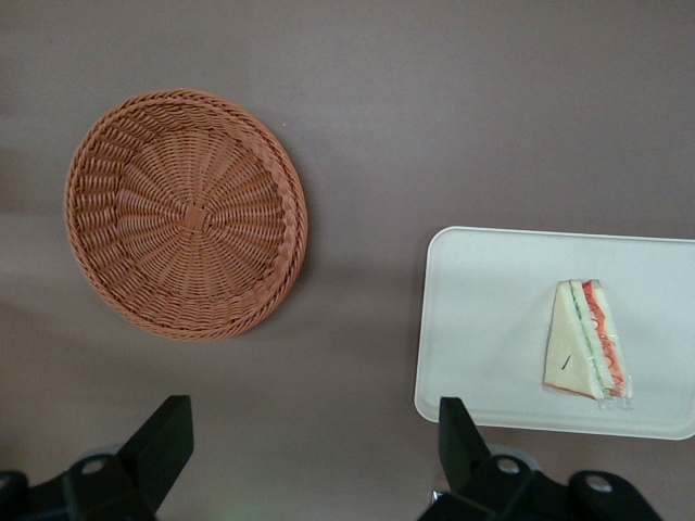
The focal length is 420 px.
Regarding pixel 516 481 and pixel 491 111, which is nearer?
pixel 516 481

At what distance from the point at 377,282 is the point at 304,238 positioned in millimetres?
119

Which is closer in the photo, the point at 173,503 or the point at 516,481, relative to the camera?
the point at 516,481

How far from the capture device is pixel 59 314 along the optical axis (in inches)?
23.03

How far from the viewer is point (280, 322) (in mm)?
563

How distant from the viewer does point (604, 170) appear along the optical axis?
496mm

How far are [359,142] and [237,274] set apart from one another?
0.226m

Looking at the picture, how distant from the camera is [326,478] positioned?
0.605 meters

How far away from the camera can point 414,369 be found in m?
0.563

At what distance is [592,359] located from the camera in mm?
464

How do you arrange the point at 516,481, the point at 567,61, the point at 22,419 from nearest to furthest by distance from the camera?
1. the point at 516,481
2. the point at 567,61
3. the point at 22,419

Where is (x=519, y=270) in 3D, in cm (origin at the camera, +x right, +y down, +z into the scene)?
(21.1, 0.6, 52.5)

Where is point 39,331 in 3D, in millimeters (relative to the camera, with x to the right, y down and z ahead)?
(-440, 93, 592)

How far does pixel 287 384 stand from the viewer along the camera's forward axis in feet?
1.905

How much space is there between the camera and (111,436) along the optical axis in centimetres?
61.8

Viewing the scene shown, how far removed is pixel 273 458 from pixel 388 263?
331 millimetres

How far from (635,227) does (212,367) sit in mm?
574

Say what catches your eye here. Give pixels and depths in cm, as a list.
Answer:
- tray [478, 327]: 54.3 cm
